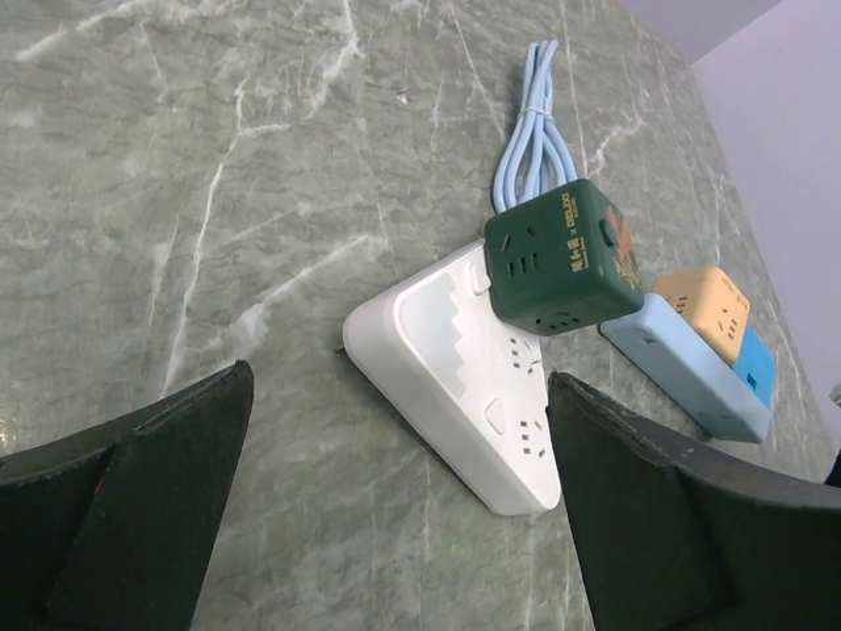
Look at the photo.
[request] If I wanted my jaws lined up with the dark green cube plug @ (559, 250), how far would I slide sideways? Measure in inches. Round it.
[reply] 3 in to the right.
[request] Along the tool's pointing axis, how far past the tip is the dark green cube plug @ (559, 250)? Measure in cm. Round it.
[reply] 9 cm.
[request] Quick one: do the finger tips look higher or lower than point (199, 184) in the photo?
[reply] Lower.
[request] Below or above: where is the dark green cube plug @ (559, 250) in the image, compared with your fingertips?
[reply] Above.
